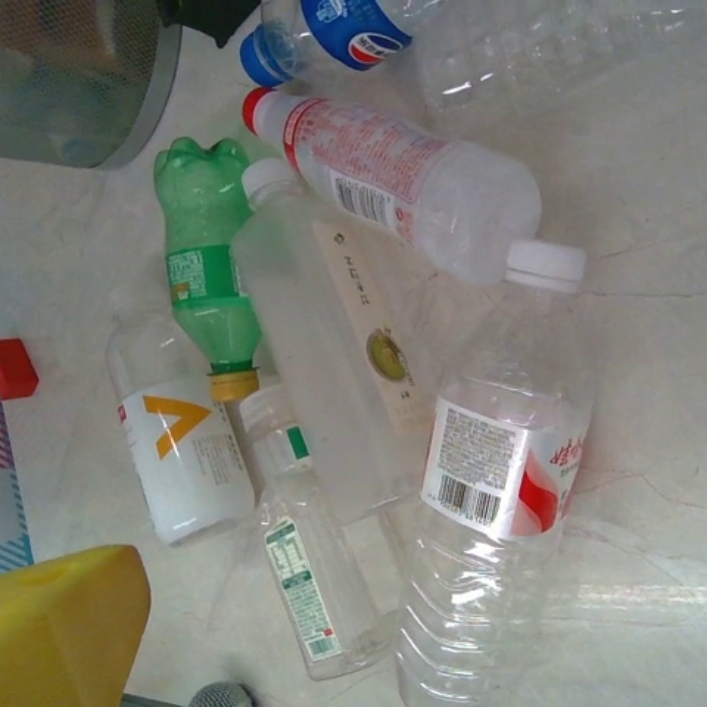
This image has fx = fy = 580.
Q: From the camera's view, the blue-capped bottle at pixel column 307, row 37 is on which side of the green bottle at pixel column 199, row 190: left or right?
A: right
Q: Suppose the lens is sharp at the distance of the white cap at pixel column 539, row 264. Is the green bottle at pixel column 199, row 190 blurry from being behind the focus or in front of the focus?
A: behind the focus
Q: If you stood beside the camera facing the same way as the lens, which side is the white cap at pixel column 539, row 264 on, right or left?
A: right
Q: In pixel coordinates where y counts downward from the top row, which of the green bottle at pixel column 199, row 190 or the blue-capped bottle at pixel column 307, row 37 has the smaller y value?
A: the blue-capped bottle
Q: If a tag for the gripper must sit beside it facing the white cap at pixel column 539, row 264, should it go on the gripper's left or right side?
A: right
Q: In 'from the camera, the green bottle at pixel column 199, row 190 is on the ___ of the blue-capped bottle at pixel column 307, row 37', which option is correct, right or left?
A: left
